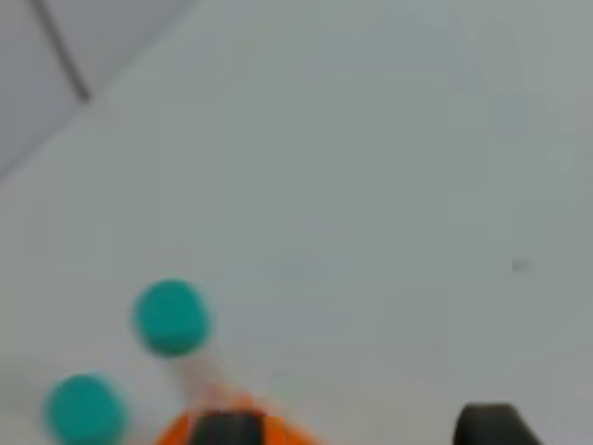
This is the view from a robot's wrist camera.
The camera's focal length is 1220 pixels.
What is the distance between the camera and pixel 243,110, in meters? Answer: 0.593 m
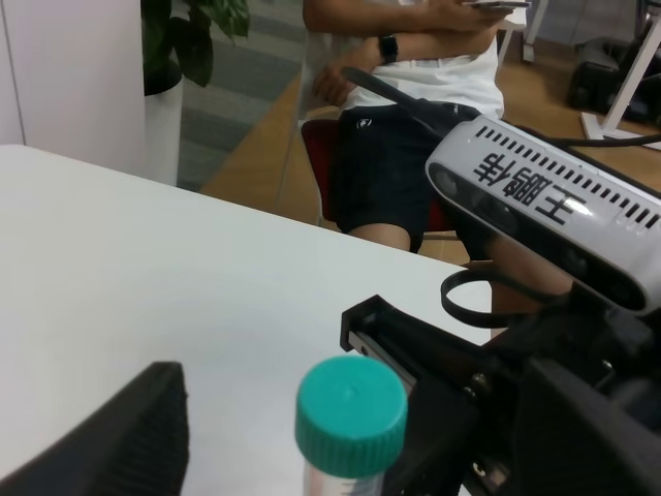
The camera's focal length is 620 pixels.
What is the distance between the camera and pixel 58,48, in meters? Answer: 0.771 m
